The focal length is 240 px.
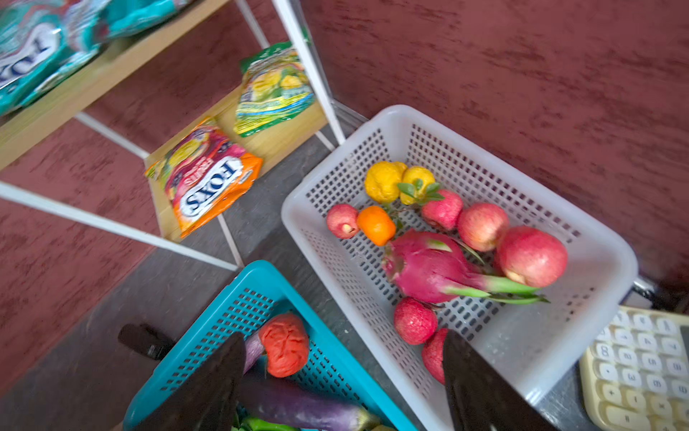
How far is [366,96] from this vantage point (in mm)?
541

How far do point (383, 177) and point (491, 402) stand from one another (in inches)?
13.34

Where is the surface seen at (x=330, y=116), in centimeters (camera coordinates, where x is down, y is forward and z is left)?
(-12.3, 34.5, 1.4)

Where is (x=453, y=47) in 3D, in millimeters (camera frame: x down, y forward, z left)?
(-192, 306, -143)

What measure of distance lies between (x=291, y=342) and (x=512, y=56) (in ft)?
1.367

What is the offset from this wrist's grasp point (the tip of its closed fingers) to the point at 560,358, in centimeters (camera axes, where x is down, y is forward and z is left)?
(7.5, 12.3, -19.9)

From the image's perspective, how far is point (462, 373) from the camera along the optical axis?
0.253 feet

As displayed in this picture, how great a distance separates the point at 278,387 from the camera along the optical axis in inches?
12.92

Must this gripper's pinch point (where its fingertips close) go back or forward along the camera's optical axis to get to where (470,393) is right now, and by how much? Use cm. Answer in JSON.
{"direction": "back", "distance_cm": 2.1}

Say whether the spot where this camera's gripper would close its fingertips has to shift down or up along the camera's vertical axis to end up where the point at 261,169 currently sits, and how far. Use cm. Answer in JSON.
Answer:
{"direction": "up", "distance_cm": 10.3}

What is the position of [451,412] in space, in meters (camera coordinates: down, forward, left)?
(0.067, 0.085, -0.039)

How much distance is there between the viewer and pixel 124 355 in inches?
18.36

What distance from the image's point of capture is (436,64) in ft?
1.128

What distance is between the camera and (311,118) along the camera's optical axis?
35.3 cm

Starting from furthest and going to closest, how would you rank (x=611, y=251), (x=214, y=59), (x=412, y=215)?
(x=214, y=59), (x=412, y=215), (x=611, y=251)

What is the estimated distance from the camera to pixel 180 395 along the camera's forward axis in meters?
0.065

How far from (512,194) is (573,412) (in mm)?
239

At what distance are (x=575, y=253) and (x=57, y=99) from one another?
0.521 meters

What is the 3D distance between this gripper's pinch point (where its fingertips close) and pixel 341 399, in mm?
292

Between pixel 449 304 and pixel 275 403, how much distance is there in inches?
10.52

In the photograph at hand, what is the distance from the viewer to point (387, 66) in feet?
1.382

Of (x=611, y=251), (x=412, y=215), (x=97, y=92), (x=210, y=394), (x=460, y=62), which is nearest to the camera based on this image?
(x=210, y=394)

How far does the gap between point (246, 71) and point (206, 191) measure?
227 mm

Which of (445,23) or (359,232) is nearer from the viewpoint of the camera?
(445,23)

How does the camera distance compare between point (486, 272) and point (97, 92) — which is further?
point (486, 272)

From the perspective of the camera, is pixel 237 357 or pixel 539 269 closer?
pixel 237 357

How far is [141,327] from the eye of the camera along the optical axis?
47.1cm
